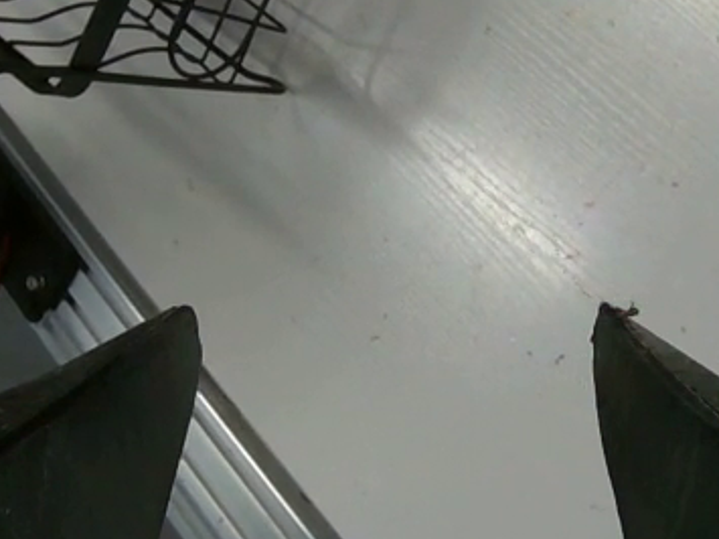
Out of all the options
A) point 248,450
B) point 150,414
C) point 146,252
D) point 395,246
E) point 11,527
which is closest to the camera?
point 11,527

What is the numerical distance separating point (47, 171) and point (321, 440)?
29.6 cm

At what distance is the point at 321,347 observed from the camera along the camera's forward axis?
480 millimetres

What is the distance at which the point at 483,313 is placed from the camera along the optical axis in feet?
1.374

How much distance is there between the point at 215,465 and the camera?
53.3 cm

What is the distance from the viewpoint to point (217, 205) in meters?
0.514

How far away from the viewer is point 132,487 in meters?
0.121

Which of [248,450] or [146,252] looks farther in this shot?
[146,252]

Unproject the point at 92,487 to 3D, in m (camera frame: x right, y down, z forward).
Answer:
(-0.034, 0.028, 0.106)

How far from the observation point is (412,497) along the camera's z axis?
1.491 ft

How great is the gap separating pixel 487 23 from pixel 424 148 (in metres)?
0.074

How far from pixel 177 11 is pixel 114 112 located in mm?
89

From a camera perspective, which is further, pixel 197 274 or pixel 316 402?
pixel 197 274

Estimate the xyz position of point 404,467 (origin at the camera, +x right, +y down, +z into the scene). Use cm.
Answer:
(2.6, 11.1, 45.6)

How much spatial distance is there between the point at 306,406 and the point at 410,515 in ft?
0.293

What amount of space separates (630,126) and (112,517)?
316mm

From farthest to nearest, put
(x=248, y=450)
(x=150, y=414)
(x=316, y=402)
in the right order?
(x=248, y=450), (x=316, y=402), (x=150, y=414)

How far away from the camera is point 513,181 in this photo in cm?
40.1

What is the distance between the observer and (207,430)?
535mm

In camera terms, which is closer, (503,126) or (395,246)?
(503,126)

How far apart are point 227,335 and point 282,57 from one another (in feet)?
0.584

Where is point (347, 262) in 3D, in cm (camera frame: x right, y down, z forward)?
(-0.6, -0.4, 46.3)

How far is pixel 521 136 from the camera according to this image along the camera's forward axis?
39.7 cm
